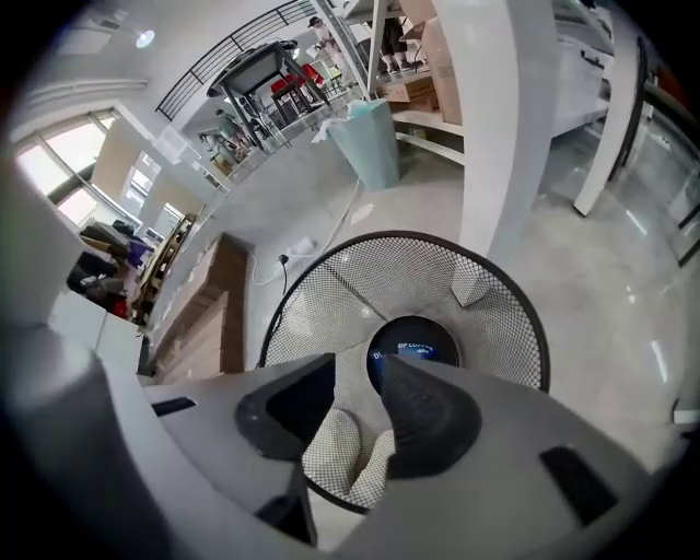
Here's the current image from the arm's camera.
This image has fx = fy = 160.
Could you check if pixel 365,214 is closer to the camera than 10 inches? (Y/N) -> N
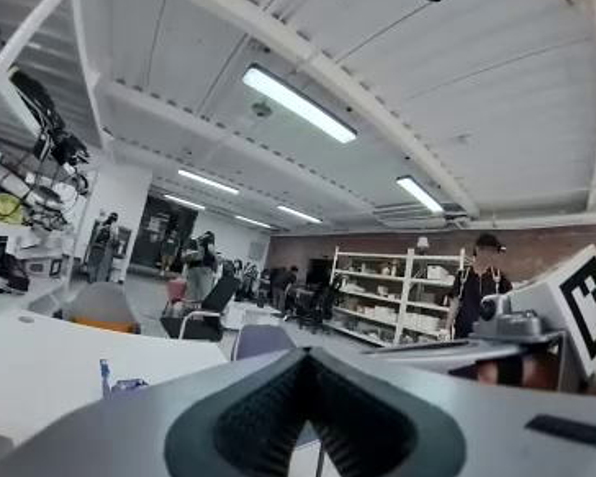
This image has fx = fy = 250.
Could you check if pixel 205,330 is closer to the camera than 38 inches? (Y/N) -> N
